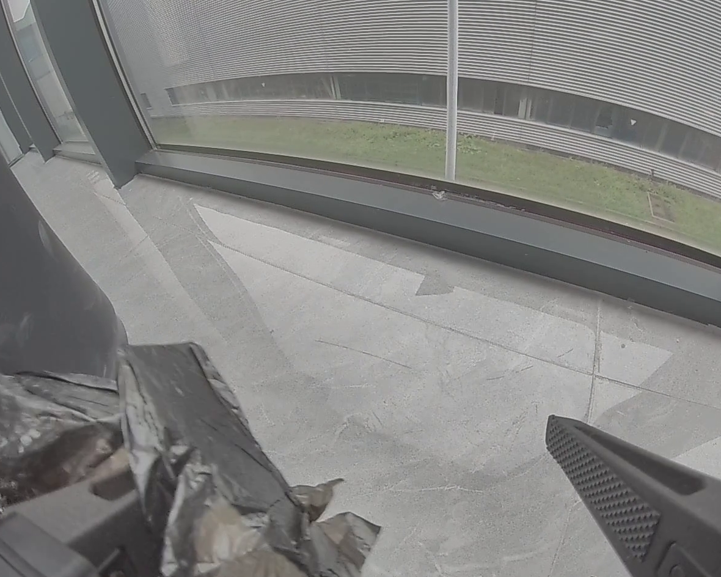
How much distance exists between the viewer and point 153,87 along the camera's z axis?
24.13 inches

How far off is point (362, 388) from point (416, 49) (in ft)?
1.313

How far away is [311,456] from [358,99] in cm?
45.3

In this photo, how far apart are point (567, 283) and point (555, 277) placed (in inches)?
0.85

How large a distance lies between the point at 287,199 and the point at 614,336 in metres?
0.538

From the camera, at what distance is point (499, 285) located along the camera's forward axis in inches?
15.43

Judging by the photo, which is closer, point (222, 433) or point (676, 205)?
point (222, 433)

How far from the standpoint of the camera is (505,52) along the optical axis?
0.268m

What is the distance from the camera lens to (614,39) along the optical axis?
194 mm

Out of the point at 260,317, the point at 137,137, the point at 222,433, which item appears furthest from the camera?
the point at 137,137

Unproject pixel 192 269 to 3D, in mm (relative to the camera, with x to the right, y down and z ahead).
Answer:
(-281, -28, 500)

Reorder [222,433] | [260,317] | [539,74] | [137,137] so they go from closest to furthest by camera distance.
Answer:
[222,433] → [539,74] → [260,317] → [137,137]

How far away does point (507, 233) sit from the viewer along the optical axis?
0.376 m

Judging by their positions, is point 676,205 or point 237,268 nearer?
point 676,205

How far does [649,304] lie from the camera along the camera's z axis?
1.022 ft

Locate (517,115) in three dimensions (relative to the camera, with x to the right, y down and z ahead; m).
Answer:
(0.184, -0.204, 0.314)

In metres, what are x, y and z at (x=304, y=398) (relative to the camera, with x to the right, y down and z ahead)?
(-0.062, 0.121, 0.342)

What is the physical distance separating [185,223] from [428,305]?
1.644ft

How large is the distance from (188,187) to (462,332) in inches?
26.83

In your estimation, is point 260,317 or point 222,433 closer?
point 222,433

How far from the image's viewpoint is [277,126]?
526 mm

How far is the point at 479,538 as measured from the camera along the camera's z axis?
22.8cm

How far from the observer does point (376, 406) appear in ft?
1.069
